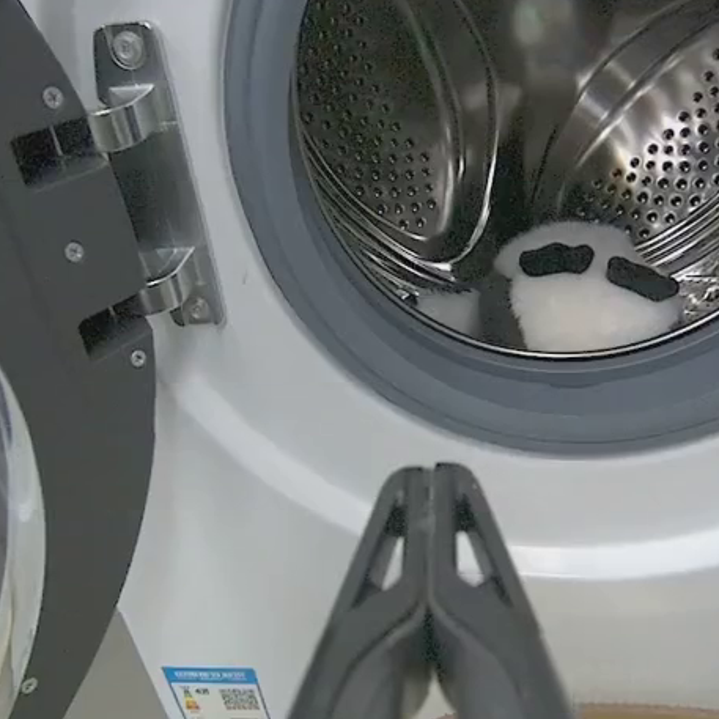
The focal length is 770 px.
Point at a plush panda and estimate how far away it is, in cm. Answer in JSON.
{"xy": [598, 301], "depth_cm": 53.9}
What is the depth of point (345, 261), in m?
0.407
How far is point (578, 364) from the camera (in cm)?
48.6
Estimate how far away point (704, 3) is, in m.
0.581
